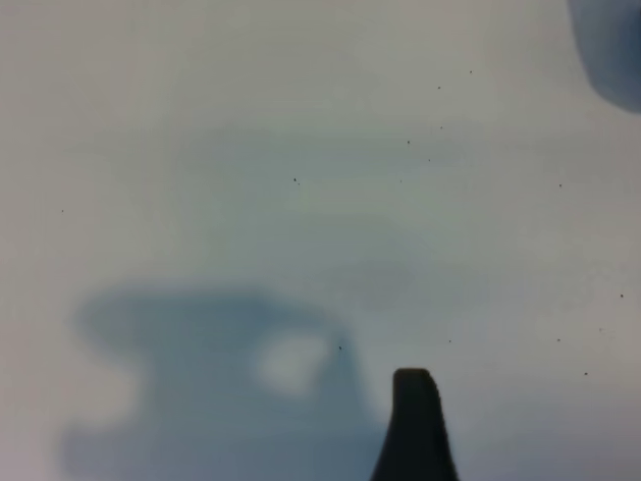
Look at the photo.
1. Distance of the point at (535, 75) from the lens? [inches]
approx. 13.1 inches
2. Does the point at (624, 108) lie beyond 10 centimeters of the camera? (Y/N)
Y
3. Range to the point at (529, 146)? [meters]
approx. 0.311 meters
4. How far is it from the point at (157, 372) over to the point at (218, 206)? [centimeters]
approx. 9.3 centimeters
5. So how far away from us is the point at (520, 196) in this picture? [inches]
approx. 11.7 inches
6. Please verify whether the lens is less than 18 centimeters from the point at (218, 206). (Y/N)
N
